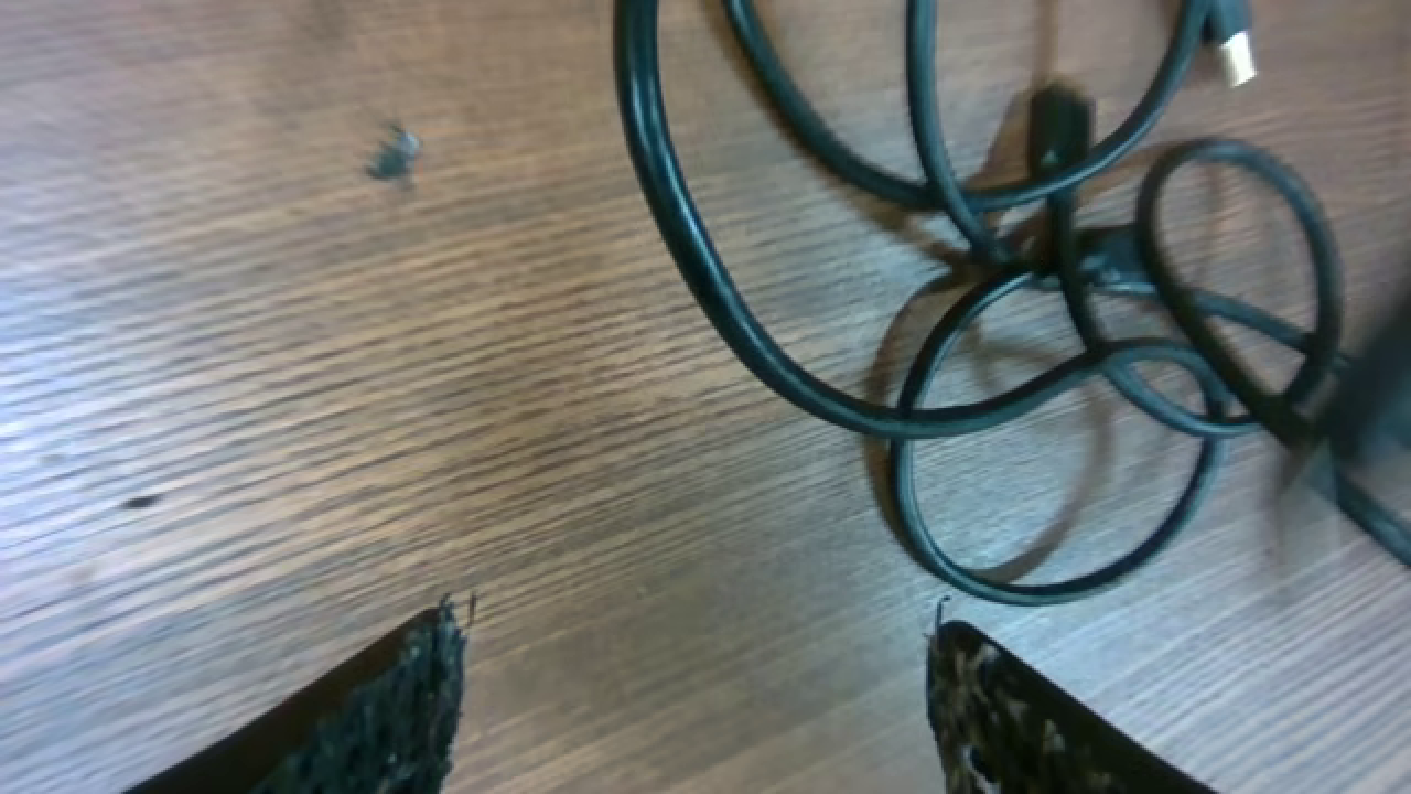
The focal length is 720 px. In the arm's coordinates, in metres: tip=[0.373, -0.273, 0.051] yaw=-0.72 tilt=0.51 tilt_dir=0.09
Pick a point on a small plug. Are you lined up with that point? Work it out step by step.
Small plug: pixel (1231, 34)
Spot straight below the gripper: (599, 530)
Offset right in the image ≈ 0.172 m
Offset up in the image ≈ 0.123 m
Image right, in the arm's axes = (cos(yaw), sin(yaw)) = (cos(-0.72), sin(-0.72)) = (0.752, -0.659)
Image up, in the arm's axes = (-sin(yaw), cos(yaw)) = (0.659, 0.752)
Move = offset right · image right + offset up · image up = 0.172 · (0.752, -0.659) + 0.123 · (0.659, 0.752) = (0.210, -0.021) m
New position = tip + move = (0.373, -0.273) + (0.210, -0.021) = (0.583, -0.294) m
Distance to move = √(0.210² + (-0.021)²) = 0.211 m
Lined up (within 0.02 m)? 0.211 ≥ 0.02, so no
